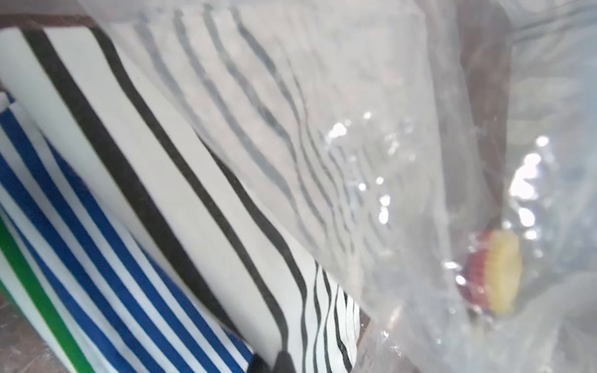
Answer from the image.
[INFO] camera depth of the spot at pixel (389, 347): 32.9 centimeters.
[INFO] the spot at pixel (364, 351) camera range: 30.1 centimeters.
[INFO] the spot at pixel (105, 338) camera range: 12.3 centimeters.
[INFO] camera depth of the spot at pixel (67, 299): 11.7 centimeters.
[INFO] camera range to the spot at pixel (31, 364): 12.8 centimeters.
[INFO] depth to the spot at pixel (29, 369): 12.7 centimeters.
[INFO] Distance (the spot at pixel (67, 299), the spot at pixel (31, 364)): 4.0 centimeters.
